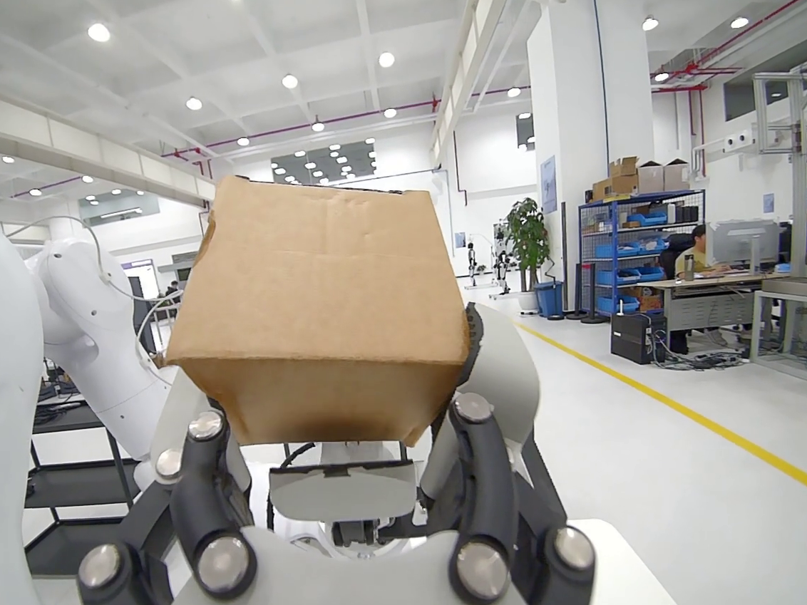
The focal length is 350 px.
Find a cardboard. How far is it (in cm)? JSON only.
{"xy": [321, 318], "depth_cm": 9.3}
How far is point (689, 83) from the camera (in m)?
5.161
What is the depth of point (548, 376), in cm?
304.6
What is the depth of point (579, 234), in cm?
428.1
